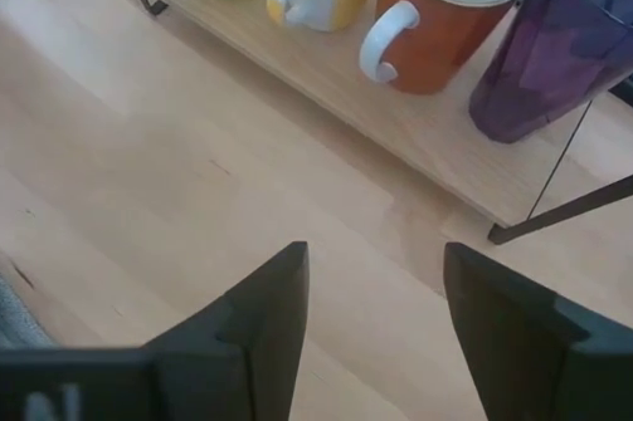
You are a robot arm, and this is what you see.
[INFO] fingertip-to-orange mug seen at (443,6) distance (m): 0.193
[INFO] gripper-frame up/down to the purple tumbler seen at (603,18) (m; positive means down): -0.069
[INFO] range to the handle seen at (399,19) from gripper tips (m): 0.189
